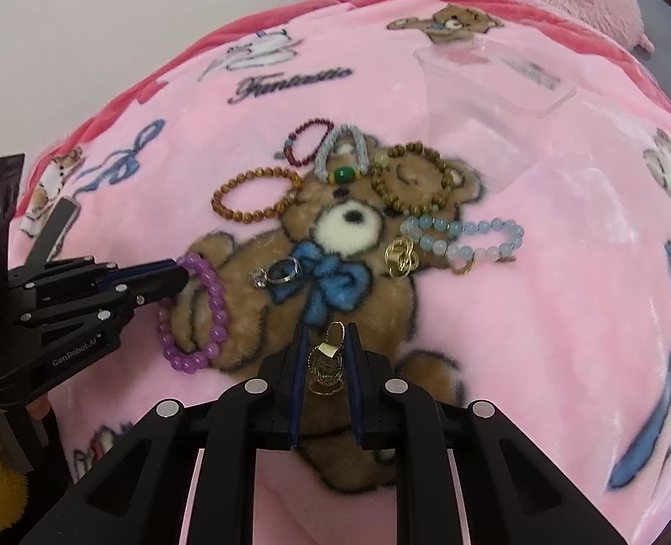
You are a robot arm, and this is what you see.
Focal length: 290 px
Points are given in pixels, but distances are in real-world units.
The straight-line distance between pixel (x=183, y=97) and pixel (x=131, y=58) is 0.453 metres.
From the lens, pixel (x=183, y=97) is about 0.353 metres away.
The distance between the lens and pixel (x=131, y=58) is 0.469 metres.
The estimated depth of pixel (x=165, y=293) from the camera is 0.151 metres.
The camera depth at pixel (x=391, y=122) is 0.228 metres.
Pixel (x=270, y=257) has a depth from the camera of 0.173 metres.
